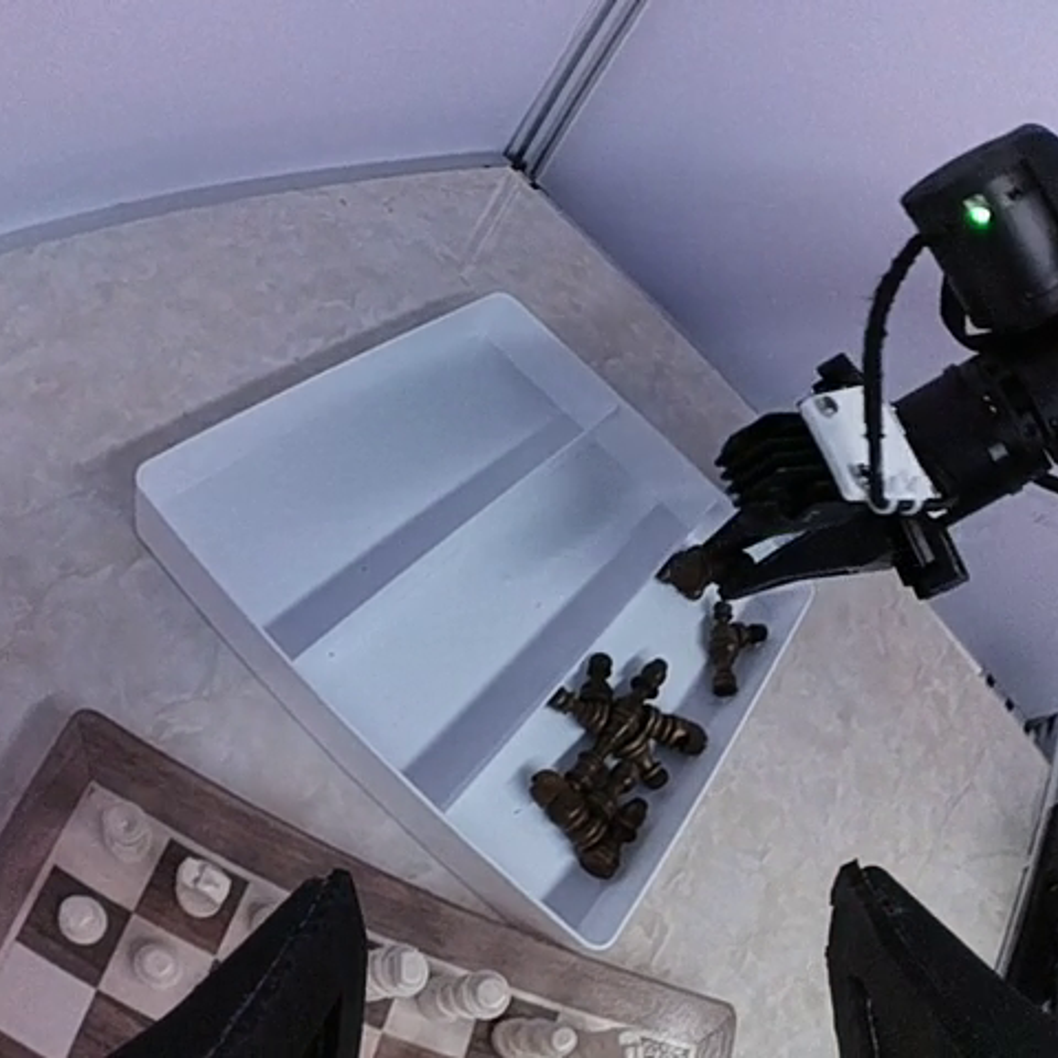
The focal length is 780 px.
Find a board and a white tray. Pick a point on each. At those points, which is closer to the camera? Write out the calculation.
Board: at (12, 990), depth ≈ 16.4 cm
White tray: at (446, 519), depth ≈ 39.0 cm
Depths: 16.4 < 39.0
Answer: board
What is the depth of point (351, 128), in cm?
52.4
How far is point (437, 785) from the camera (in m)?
0.307
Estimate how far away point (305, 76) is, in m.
0.443
